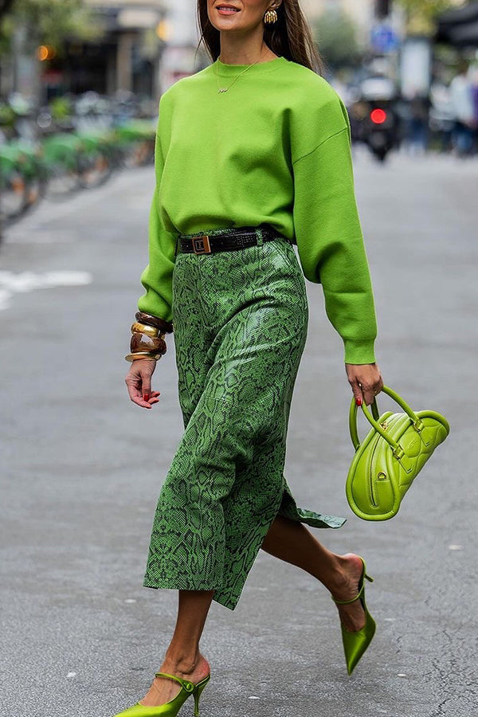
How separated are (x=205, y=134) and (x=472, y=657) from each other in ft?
5.37

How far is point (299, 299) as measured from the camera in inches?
134

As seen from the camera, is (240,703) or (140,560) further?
(140,560)

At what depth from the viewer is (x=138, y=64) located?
70062 millimetres

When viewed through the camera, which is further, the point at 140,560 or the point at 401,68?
the point at 401,68

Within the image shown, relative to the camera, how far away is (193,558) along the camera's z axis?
130 inches

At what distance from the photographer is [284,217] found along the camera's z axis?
11.2ft

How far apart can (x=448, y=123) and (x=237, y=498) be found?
36195 millimetres

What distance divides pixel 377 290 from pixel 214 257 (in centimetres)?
873

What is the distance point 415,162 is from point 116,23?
32.0 m

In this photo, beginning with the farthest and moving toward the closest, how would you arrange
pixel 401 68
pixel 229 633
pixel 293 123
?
pixel 401 68 → pixel 229 633 → pixel 293 123

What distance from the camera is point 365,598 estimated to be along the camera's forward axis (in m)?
4.26

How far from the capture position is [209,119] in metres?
3.39

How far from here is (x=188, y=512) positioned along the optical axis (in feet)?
10.9

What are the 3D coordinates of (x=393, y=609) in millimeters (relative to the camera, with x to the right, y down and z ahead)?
(463, 753, 4496)

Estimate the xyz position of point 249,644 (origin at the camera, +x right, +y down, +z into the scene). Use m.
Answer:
(0.03, 0.80, 4.16)

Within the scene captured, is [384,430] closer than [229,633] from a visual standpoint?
Yes

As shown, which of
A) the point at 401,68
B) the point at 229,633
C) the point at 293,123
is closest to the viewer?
the point at 293,123

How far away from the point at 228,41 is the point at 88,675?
166 cm

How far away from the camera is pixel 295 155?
3338mm

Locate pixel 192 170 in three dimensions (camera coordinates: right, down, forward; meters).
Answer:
(-0.11, -0.43, 3.38)

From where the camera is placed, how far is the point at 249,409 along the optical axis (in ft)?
10.9

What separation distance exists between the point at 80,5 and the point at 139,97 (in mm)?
28796
